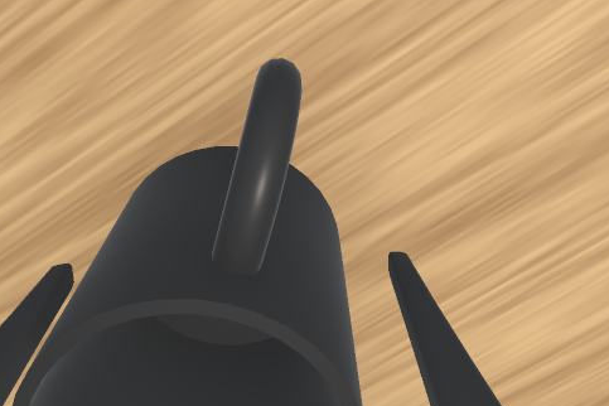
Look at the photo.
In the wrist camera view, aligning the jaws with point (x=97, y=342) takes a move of 1.4 in left and 1.3 in down.
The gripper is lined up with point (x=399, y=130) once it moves 1.8 in right and 0.5 in up.
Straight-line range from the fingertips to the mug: 0.7 in.
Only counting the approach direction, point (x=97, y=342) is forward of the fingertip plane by 0.8 in.
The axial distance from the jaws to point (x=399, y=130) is 2.1 in.
